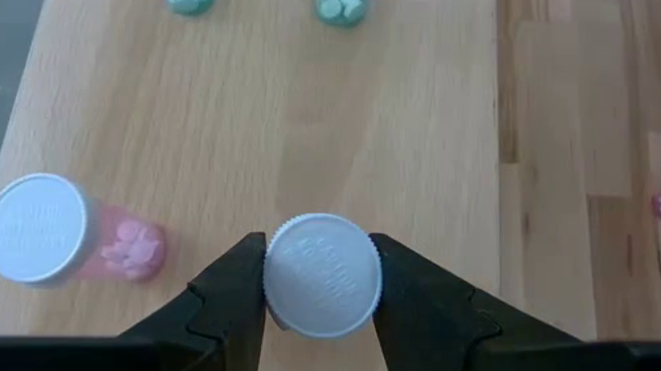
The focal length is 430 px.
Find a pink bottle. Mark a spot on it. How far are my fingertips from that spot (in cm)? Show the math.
Where the fingertips would meet: pixel (324, 255), depth ≈ 11.0 cm
Pink bottle: pixel (321, 274), depth ≈ 9.1 cm
Ahead = object depth − fingertip depth = 9.1 − 11.0 = -1.9 cm
Right of the fingertips ≈ -0.2 cm
Down from the fingertips ≈ 0.1 cm
Distance = √(ahead² + right² + down²) = √((-1.9)² + (-0.2)² + 0.1²) = 1.9 cm
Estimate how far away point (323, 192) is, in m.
0.155
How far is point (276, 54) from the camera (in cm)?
17.2
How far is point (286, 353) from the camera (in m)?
0.142
